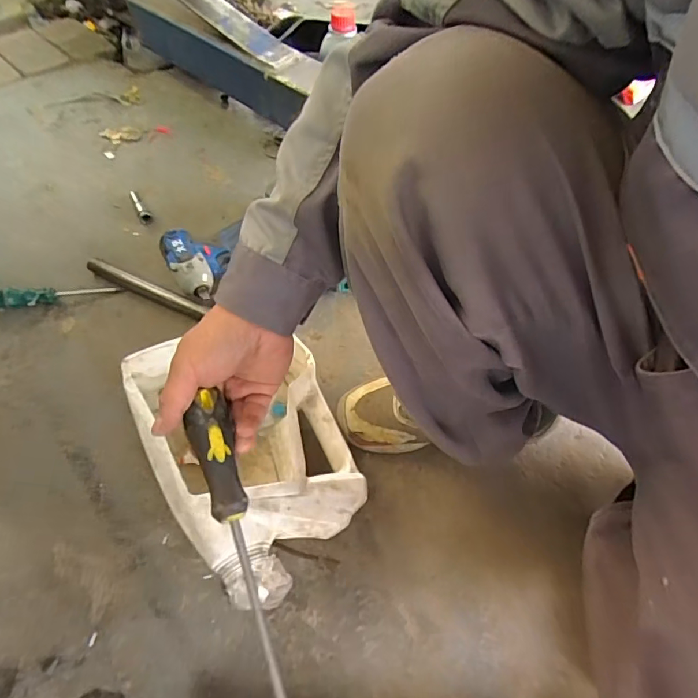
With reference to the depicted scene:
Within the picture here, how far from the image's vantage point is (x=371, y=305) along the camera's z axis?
347mm

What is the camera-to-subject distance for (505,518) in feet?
1.84

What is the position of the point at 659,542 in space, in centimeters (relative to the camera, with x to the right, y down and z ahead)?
(21.7, 13.5, 32.2)

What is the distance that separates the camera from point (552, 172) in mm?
213

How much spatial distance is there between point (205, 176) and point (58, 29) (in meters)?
0.74

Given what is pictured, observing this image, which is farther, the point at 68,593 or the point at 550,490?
the point at 550,490

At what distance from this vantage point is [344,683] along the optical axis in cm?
46.4

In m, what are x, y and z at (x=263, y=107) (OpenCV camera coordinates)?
(-0.163, -0.462, 0.883)

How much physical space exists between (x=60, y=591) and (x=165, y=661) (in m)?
0.14

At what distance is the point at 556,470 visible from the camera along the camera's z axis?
1.940 ft

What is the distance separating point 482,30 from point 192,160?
31.98 inches

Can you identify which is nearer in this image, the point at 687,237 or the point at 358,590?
the point at 687,237

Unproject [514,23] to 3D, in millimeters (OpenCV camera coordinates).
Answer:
(79, -155, 220)

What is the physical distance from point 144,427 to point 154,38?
92.1 cm

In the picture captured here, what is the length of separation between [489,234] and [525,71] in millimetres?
73

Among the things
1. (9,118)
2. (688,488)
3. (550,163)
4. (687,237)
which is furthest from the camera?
(9,118)

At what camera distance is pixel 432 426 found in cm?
44.3

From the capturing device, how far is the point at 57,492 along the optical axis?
0.57 meters

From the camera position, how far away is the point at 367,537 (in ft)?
1.78

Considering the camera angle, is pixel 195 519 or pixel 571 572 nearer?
pixel 195 519

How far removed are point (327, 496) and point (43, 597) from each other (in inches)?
12.87

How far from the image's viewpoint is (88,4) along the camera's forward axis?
1.31 m

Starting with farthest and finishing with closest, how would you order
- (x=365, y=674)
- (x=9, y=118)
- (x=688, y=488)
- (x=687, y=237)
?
(x=9, y=118) > (x=365, y=674) > (x=688, y=488) > (x=687, y=237)
